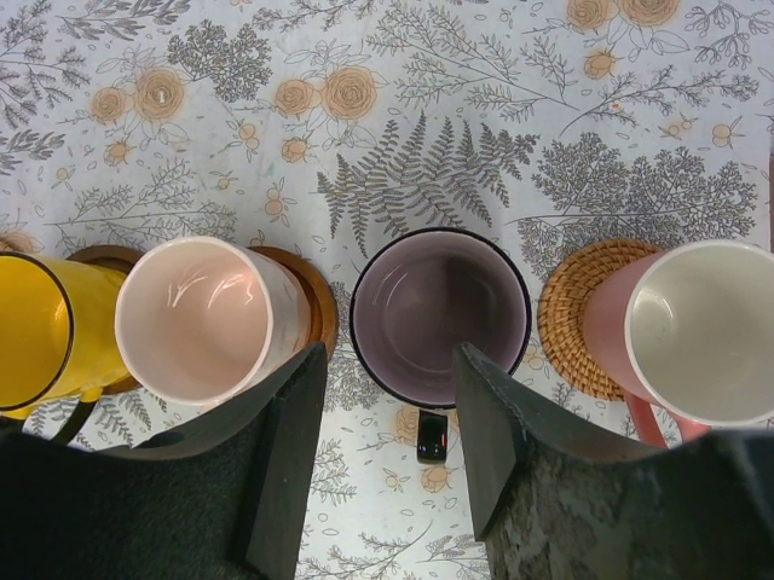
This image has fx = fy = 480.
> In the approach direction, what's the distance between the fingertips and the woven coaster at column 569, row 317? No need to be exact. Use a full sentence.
The fingertips would draw level with the woven coaster at column 569, row 317 after a forward move of 11cm.
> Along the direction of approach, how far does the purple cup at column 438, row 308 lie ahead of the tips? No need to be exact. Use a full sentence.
Projected onto the approach axis, the distance from the fingertips to the purple cup at column 438, row 308 comes to 11cm.
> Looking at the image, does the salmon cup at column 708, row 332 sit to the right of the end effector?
Yes
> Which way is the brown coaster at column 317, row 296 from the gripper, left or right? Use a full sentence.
To grasp the brown coaster at column 317, row 296, the jaws have to slide left.
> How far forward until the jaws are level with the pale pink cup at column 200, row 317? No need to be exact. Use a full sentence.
The axial distance from the jaws to the pale pink cup at column 200, row 317 is 11cm.
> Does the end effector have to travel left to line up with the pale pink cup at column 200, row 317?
Yes
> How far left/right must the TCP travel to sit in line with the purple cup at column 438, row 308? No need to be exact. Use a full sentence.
The sideways correction needed to align the end effector with the purple cup at column 438, row 308 is 3cm right.
